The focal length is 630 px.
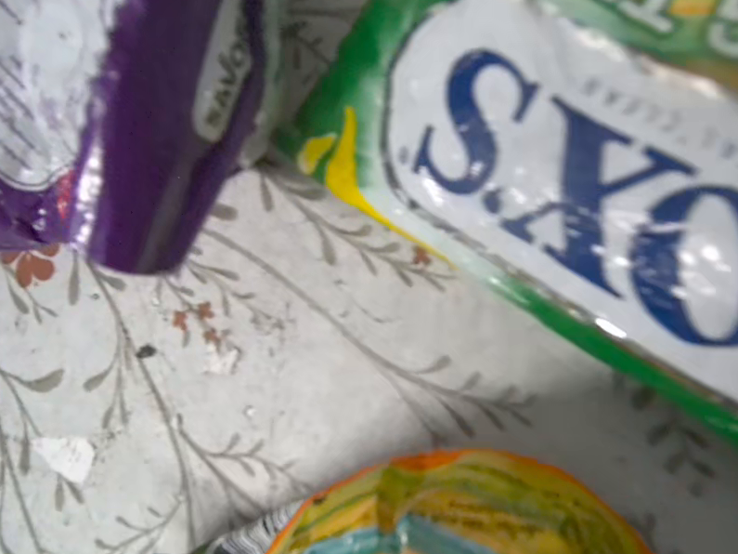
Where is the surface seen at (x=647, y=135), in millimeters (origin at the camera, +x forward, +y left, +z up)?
(78, -37, 17)

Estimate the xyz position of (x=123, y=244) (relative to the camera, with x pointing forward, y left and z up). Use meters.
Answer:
(0.091, 0.032, 0.004)

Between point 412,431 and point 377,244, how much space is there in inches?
1.36

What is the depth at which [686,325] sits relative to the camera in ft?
0.248

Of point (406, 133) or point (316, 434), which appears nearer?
point (406, 133)

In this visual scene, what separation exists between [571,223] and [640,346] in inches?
0.73

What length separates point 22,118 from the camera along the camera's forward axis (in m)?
0.124

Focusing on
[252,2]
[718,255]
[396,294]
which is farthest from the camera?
[396,294]

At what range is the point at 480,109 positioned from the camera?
9.2cm

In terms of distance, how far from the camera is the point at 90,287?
0.151 metres

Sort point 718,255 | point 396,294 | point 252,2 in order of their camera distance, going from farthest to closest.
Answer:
1. point 396,294
2. point 252,2
3. point 718,255

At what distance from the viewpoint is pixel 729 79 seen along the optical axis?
0.242ft

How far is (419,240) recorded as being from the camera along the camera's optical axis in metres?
0.104

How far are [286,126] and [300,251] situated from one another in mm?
23

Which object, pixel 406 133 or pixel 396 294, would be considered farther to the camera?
pixel 396 294

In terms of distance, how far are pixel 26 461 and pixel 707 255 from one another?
149 mm

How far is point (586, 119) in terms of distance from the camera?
83 millimetres

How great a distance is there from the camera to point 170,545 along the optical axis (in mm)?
137

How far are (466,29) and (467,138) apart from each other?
0.015 metres

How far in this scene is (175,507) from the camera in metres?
0.137

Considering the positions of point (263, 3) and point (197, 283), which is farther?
point (197, 283)

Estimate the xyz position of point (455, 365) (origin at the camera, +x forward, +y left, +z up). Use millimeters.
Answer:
(115, -17, -16)

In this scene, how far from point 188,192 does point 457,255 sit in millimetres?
40
